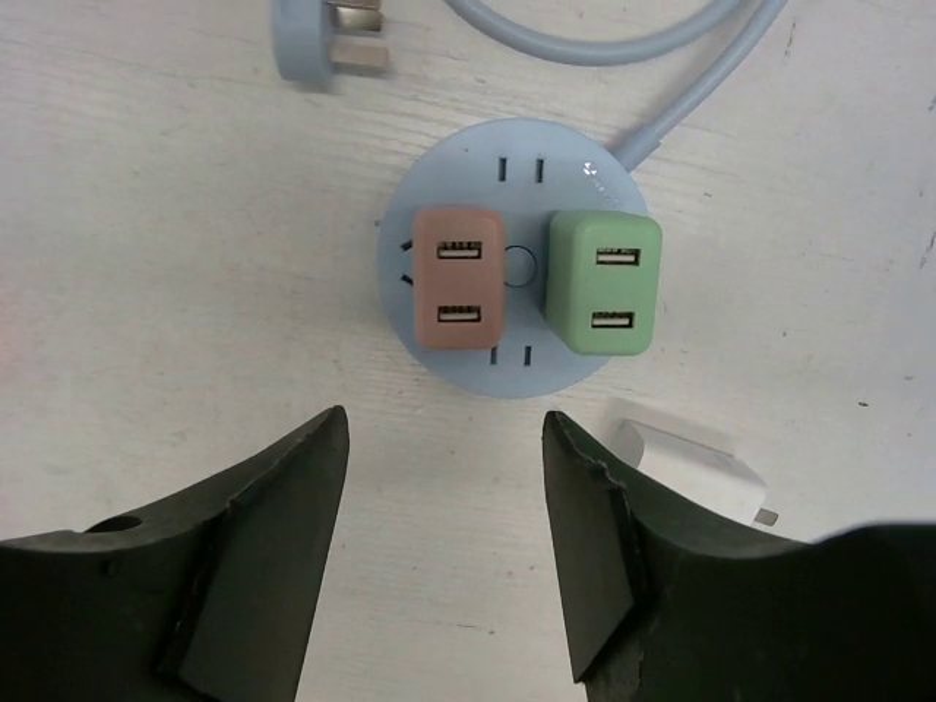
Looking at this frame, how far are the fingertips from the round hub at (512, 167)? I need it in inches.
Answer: I estimate 3.8 inches.
